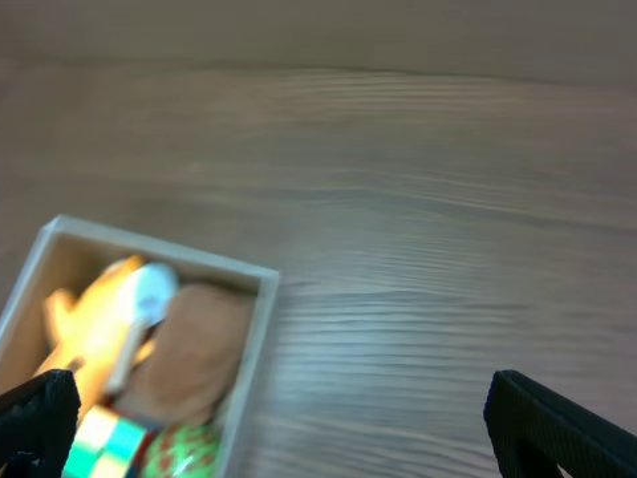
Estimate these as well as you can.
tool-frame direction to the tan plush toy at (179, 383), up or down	Down
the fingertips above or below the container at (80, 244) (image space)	Below
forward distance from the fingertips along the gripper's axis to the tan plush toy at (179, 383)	16.2 cm
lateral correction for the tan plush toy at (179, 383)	Left
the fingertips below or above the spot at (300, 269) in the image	Below
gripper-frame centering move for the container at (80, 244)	Left by 17.0 cm, then down by 8.9 cm
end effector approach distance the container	26.1 cm
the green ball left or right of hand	Left
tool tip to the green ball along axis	14.7 cm
